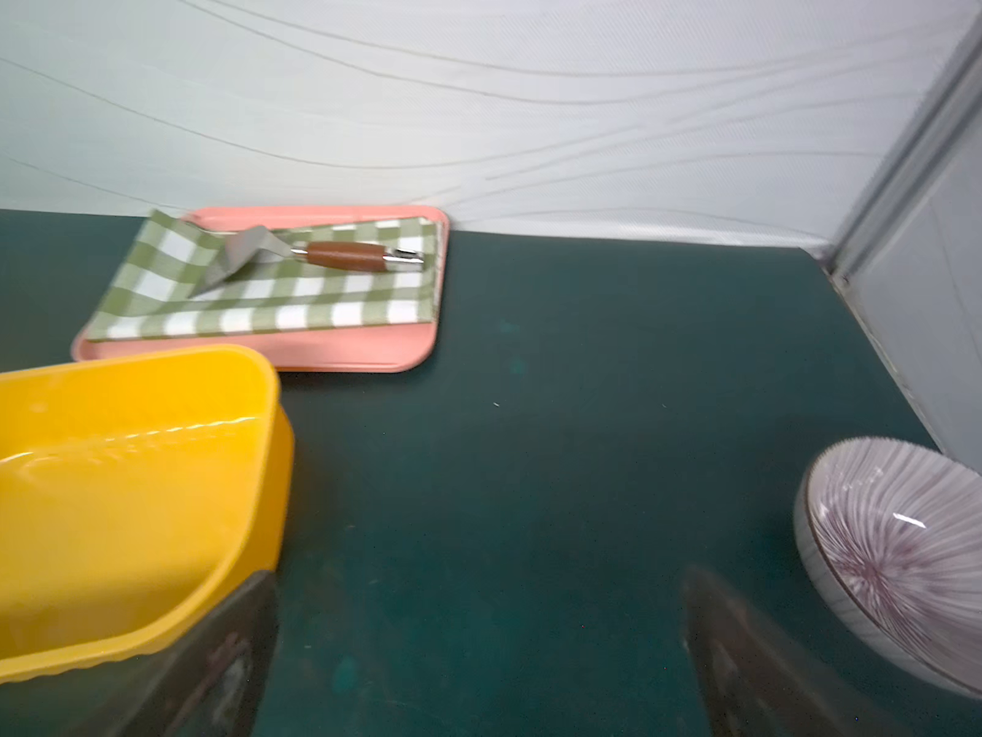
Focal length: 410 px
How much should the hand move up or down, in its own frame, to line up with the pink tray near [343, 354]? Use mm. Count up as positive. -67
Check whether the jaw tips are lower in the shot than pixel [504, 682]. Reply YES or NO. NO
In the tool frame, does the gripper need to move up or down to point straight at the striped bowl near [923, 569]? down
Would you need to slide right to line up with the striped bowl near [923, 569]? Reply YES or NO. YES
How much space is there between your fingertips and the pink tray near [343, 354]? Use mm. 292
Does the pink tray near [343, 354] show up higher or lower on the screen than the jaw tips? higher
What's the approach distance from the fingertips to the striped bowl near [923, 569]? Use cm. 10.0
